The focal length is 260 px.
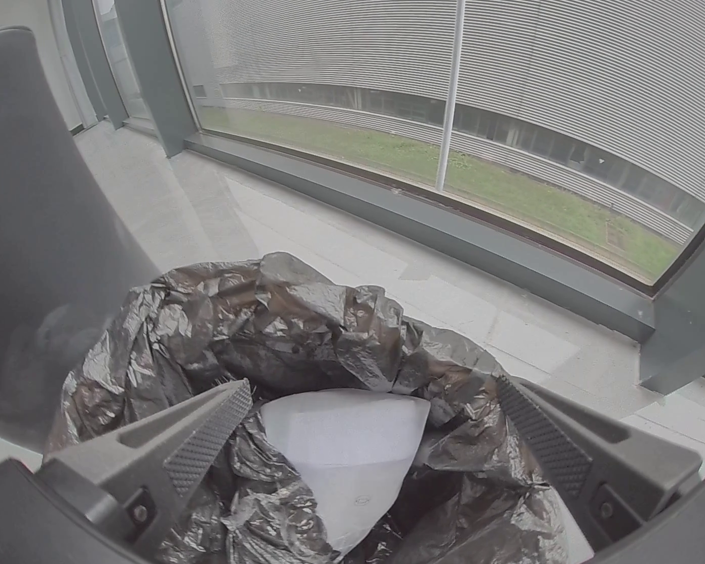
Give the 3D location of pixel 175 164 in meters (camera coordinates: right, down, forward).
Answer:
(-0.625, -0.391, 0.768)

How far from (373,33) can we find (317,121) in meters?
0.23

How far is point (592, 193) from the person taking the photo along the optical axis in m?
0.28

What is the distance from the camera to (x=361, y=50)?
34.4cm

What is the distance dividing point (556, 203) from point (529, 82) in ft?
0.61

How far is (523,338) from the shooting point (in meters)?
0.33

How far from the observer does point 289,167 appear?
56.7 cm

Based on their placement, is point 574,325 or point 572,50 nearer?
point 572,50

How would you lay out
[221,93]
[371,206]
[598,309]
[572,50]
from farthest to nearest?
[221,93], [371,206], [598,309], [572,50]

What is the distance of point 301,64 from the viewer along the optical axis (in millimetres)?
425

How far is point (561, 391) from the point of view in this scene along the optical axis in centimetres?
27.8

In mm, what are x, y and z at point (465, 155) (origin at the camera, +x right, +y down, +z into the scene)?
(183, -202, 376)

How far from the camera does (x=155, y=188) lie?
682 millimetres

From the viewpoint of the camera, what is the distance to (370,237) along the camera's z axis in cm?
46.7

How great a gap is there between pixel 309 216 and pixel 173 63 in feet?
2.61

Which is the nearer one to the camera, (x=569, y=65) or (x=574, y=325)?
(x=569, y=65)

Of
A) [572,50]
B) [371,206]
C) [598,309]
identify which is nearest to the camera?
[572,50]

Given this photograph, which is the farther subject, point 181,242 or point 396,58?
point 181,242

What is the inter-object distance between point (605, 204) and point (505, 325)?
0.24 metres

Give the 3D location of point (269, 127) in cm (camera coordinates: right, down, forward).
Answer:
(-22.3, -39.9, 61.0)

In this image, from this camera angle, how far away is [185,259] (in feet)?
1.58

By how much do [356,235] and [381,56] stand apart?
0.31 meters

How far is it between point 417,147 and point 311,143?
270 millimetres
